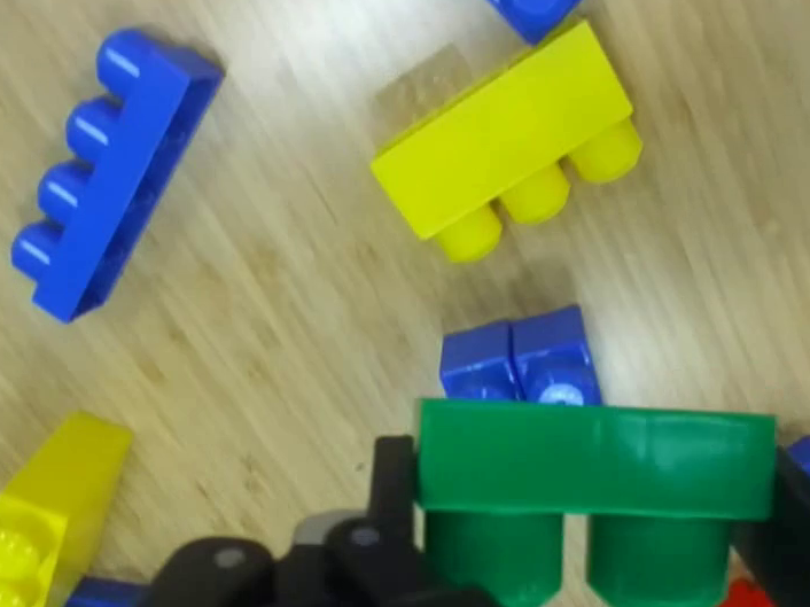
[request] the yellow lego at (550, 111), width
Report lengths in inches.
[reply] 2.3 in
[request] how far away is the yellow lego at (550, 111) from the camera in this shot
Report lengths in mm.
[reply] 313 mm
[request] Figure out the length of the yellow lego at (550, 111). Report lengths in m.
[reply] 0.094 m
